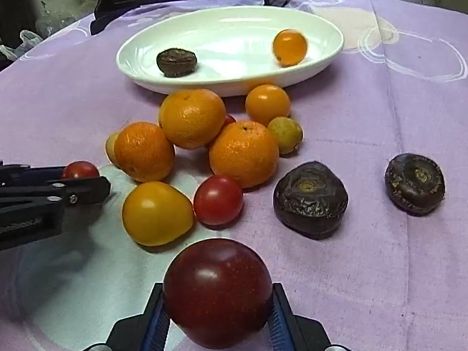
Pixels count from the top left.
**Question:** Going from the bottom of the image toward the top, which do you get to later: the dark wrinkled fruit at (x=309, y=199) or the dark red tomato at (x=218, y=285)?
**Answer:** the dark wrinkled fruit

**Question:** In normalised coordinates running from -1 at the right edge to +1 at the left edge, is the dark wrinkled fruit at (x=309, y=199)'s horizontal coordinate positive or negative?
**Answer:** negative

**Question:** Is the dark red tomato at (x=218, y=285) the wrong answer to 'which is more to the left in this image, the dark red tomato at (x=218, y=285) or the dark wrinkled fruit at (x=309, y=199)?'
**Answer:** no

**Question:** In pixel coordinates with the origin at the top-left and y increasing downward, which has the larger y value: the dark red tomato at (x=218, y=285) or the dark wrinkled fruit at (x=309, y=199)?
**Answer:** the dark red tomato

